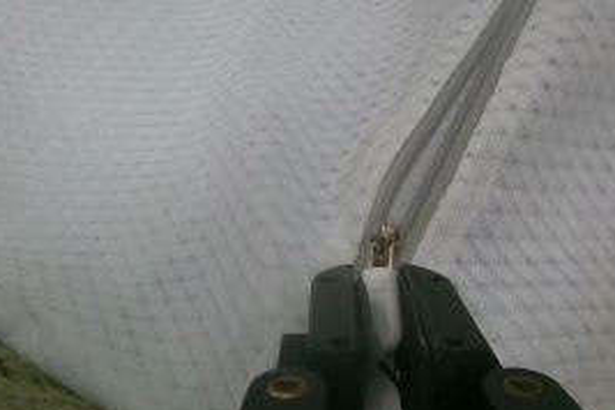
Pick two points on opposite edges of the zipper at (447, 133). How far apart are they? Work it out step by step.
Real span: about 1.3 cm
Opposite edges: (422, 121), (465, 142)
Span in pixels = sqrt((465 - 422)^2 + (142 - 121)^2) = 48 px
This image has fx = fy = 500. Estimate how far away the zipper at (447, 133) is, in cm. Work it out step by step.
Distance from the camera = focal length * real span / span in pixels = 500 * 1.3 / 48 = 13.5 cm
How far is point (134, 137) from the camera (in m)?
0.180
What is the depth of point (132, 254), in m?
0.148
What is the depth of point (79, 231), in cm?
16.1
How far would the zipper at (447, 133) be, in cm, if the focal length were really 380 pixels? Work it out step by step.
Distance from the camera = focal length * real span / span in pixels = 380 * 1.3 / 48 = 10.3 cm
